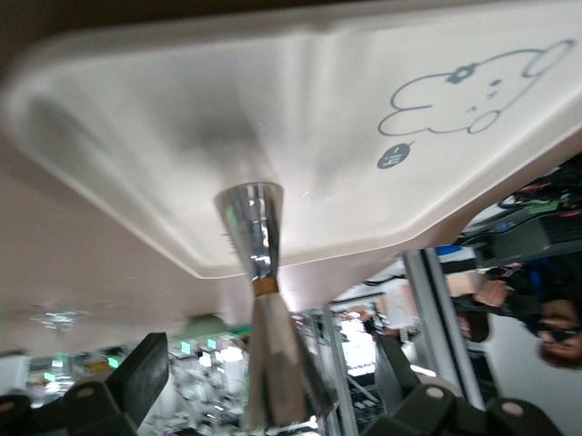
**Question:** What depth would a depth sensor at the camera report for point [438, 376]?
1: 4.5 cm 2: 9.7 cm 3: 45.0 cm 4: 20.9 cm
**Answer:** 3: 45.0 cm

**Question:** depth from camera for point [288, 406]
1: 14.3 cm 2: 46.7 cm 3: 21.2 cm 4: 31.4 cm
**Answer:** 1: 14.3 cm

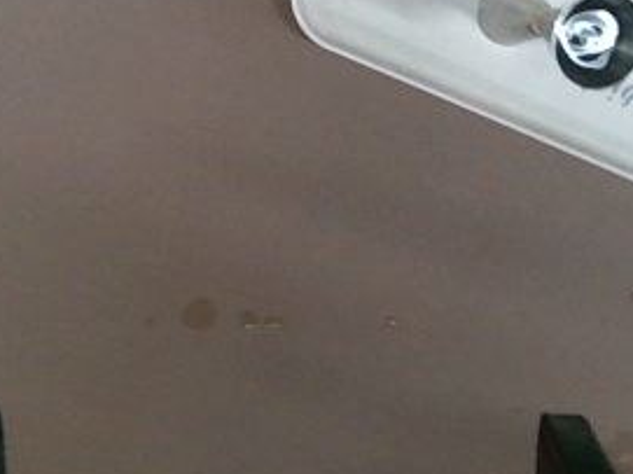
**Question:** What depth would a depth sensor at the camera report for point [143, 269]?
1: 53.8 cm 2: 38.3 cm
**Answer:** 1: 53.8 cm

**Question:** depth from camera for point [573, 468]
1: 28.8 cm 2: 13.4 cm
**Answer:** 2: 13.4 cm

